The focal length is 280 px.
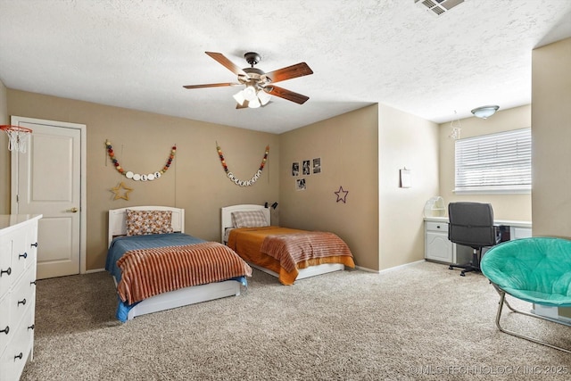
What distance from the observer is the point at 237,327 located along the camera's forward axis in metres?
2.37

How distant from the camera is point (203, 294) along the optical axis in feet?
9.64

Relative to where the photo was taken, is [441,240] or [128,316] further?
[441,240]

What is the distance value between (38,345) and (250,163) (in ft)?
13.2

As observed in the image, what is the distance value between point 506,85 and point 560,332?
2.70 metres

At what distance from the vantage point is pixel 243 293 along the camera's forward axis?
10.5 feet

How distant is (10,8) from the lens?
80.4 inches

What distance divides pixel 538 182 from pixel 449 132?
8.83 ft

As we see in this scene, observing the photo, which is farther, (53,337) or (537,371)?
(53,337)

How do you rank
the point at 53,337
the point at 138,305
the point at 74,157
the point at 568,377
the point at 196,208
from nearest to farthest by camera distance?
the point at 568,377
the point at 53,337
the point at 138,305
the point at 74,157
the point at 196,208

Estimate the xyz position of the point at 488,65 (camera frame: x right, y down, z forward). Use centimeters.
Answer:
(208, -128, 291)

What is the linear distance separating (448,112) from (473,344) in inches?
140

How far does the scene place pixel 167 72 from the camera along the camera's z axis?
306 cm

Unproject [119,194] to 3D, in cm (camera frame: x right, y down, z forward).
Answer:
(-247, 7, 422)

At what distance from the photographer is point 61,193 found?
3818 millimetres

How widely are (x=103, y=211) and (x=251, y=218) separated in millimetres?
2315

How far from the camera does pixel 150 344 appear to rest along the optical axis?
210cm

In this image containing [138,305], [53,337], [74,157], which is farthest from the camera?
[74,157]

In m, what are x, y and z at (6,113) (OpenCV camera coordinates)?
(-3.46, -0.95, 3.52)

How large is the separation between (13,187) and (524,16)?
5.51 meters

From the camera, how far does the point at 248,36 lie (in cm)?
237

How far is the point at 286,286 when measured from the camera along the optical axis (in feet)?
11.3

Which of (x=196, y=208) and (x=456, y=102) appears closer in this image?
(x=456, y=102)
